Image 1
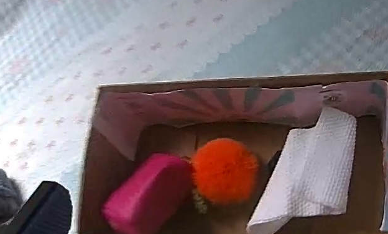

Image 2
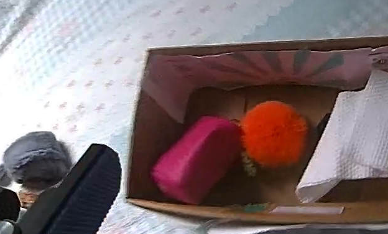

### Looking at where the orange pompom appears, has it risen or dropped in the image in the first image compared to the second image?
Dropped.

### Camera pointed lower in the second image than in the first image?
Yes.

